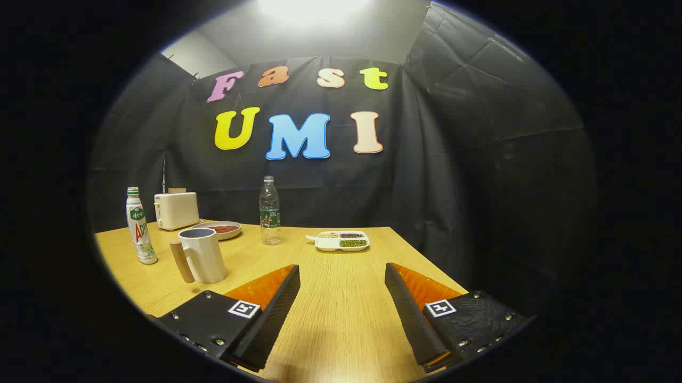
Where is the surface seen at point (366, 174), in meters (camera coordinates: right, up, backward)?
(0.107, 0.140, -0.875)

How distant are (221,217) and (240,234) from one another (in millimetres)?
437

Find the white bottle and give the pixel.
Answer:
(140, 225)

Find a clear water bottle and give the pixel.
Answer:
(270, 210)

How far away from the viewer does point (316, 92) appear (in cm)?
84.5

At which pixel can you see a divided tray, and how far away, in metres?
[342,240], 0.453 metres

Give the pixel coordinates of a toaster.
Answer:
(176, 210)

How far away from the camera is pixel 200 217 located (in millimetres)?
809

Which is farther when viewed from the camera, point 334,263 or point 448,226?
point 448,226

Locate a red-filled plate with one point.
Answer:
(220, 230)

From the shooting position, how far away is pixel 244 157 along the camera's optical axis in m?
0.83

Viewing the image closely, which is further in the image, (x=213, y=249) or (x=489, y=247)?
(x=489, y=247)

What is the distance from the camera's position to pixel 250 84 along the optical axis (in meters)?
0.81

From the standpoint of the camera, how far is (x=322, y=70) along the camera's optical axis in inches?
32.95

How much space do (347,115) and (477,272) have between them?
1.10m

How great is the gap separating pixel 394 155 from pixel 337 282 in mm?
782

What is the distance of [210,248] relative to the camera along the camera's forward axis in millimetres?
219

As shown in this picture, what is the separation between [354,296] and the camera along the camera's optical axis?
0.744 feet

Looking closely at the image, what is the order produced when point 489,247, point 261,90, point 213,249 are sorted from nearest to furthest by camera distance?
1. point 213,249
2. point 489,247
3. point 261,90

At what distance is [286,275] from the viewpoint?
0.12 m

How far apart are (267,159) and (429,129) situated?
856 millimetres

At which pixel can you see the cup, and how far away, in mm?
(204, 255), 205 mm

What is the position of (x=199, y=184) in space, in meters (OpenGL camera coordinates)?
(-0.905, 0.099, -0.800)
